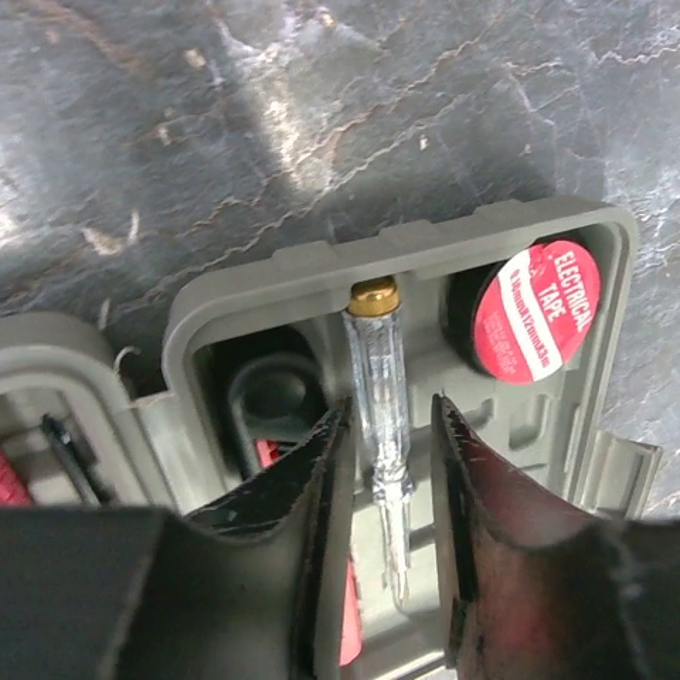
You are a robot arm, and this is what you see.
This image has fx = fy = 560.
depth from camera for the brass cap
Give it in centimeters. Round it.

13

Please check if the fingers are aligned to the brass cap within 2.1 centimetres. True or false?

False

